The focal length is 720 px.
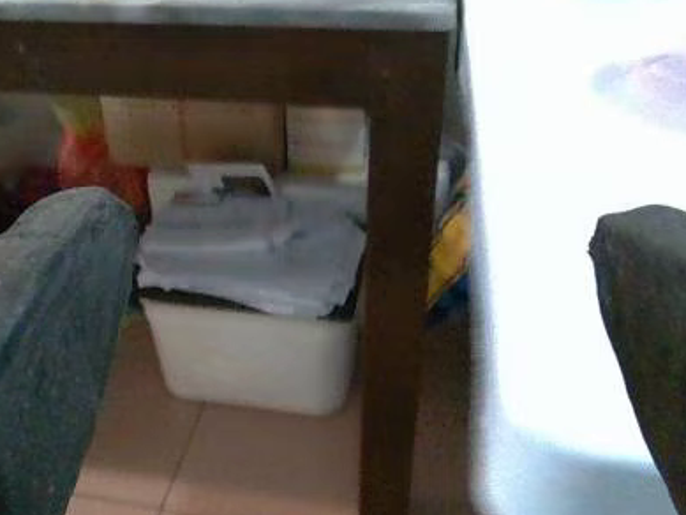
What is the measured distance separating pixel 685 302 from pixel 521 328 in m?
0.136

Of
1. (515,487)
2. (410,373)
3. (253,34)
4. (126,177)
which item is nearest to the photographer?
(515,487)

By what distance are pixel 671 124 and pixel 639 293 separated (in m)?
0.284

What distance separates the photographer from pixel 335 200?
1.091 metres

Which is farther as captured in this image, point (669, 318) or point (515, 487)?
point (515, 487)

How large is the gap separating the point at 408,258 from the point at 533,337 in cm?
45.7

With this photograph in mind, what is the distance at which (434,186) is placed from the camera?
0.616 m

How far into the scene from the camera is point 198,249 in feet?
3.261

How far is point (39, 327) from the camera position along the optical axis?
6.7 centimetres

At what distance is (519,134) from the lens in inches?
13.11

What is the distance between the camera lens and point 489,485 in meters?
0.200

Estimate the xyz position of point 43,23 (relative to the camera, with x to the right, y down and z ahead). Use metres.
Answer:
(-0.245, -0.190, 0.555)

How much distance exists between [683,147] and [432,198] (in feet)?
1.019

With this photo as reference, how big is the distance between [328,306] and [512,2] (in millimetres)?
506

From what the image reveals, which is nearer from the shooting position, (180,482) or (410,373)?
(410,373)

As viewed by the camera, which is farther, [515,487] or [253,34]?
[253,34]

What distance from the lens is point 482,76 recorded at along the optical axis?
39.9cm

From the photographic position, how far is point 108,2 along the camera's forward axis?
53.0 cm

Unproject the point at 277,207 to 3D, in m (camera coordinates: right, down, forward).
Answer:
(-0.098, -0.076, 1.066)

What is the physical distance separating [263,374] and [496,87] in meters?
0.740

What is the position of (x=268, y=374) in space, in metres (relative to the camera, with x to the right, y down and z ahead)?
(-0.108, 0.168, 1.047)

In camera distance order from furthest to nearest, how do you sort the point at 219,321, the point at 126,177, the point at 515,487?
1. the point at 126,177
2. the point at 219,321
3. the point at 515,487

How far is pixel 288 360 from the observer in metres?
1.019
